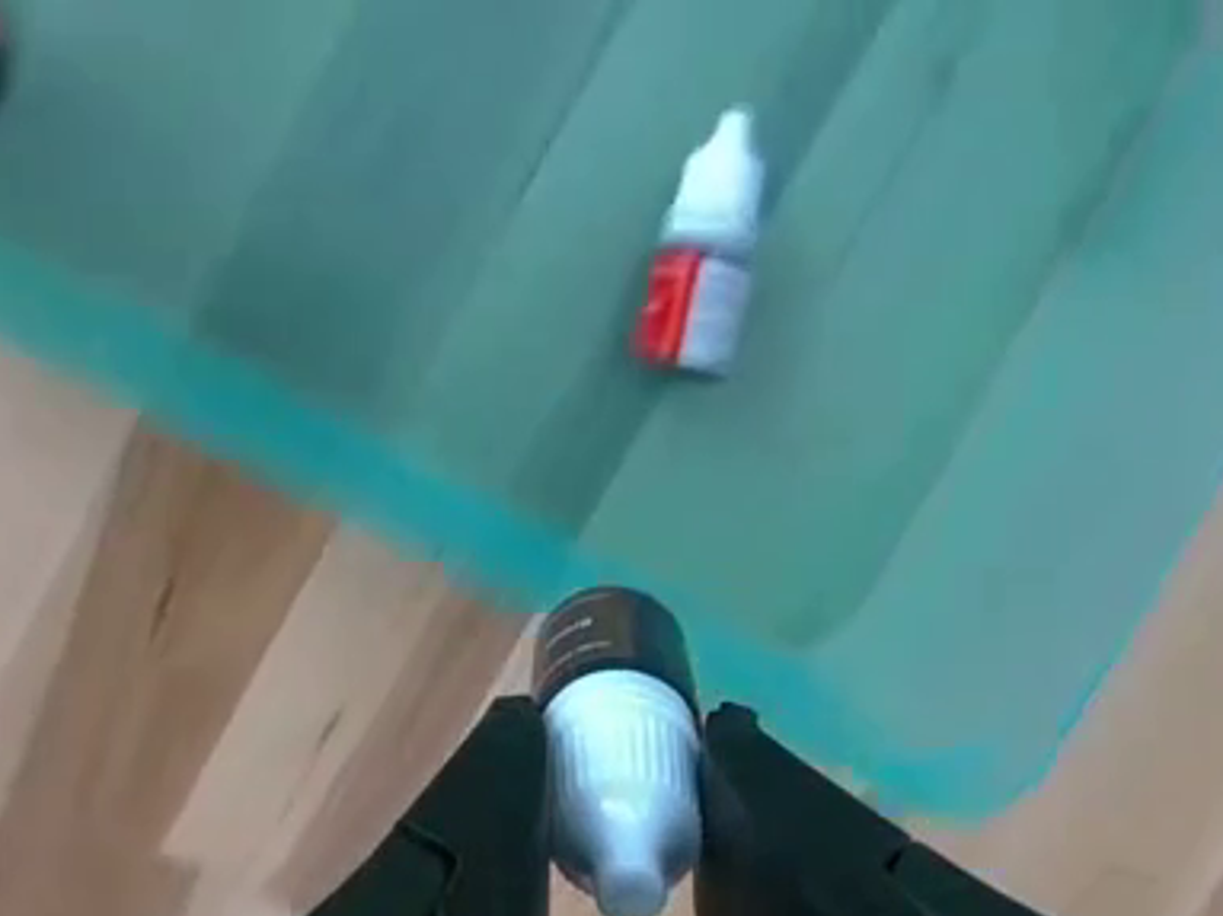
From the lens, the small dropper bottle at pixel (614, 758) is about 3.6 in away.
From the lens, the green tray at pixel (866, 690) is about 9.0 in away.
From the lens, the red-labelled bottle at pixel (704, 247) is about 7.3 in away.
Physically, the red-labelled bottle at pixel (704, 247) is about 1.9 in in length.
The true width of the red-labelled bottle at pixel (704, 247) is 0.7 in.
Measured in 3D, the distance from the green tray at pixel (866, 690) to the red-labelled bottle at pixel (704, 247) is 4.1 in.
